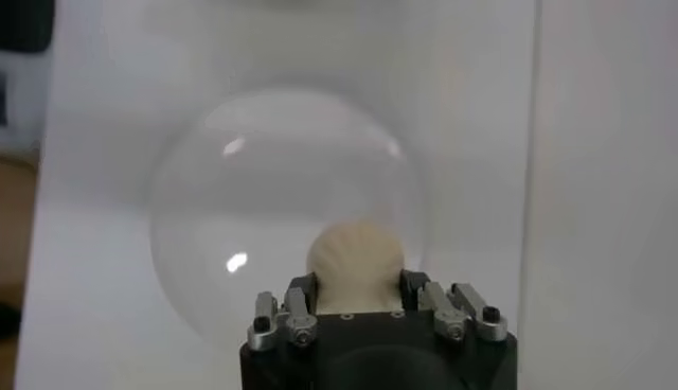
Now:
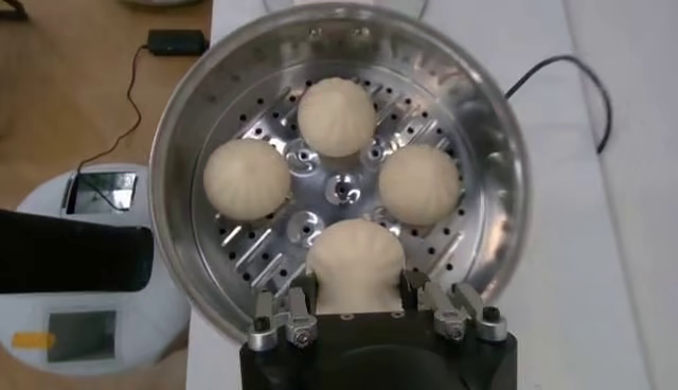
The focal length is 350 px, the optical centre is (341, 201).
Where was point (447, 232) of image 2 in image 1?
out of view
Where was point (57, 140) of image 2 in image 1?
out of view
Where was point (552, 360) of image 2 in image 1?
[456, 88]
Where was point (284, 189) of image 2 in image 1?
out of view
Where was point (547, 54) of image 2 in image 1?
out of view
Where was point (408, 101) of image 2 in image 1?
out of view
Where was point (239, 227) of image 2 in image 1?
out of view
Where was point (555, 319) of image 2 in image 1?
[467, 54]
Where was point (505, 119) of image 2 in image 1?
out of view
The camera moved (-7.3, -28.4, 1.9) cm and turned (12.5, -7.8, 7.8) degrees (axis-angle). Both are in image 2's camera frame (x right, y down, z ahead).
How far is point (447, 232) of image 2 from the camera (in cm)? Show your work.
Same point in image 1: out of view, so can't triangulate
Depth by eye ≈ 33.8 cm
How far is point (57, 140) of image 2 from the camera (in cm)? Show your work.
Same point in image 1: out of view, so can't triangulate
Depth by eye ≈ 123.7 cm
